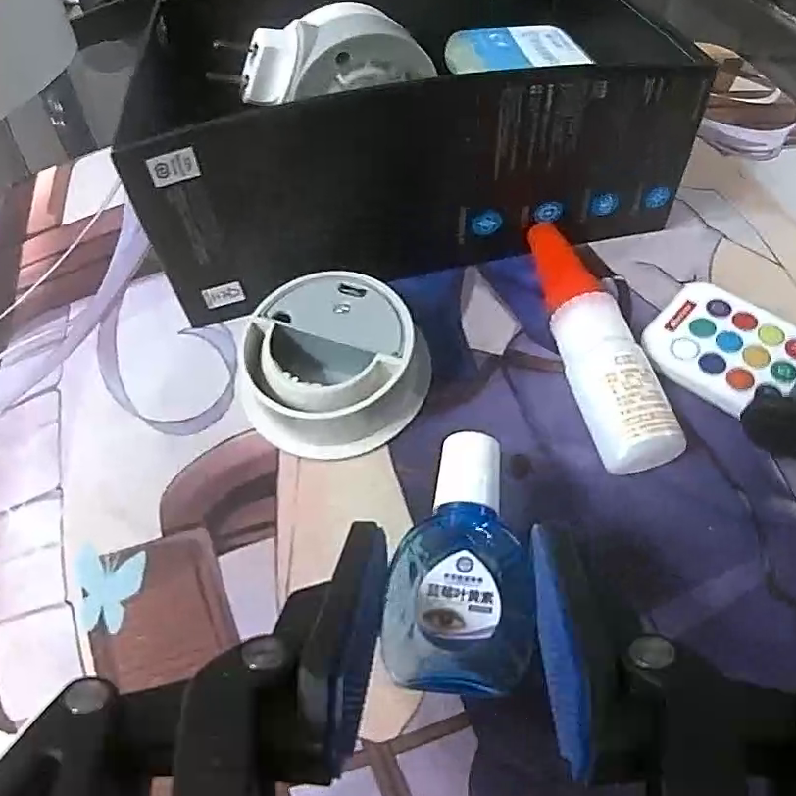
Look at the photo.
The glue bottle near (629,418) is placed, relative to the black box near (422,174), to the right in this shot.
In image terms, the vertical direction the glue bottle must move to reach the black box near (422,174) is up.
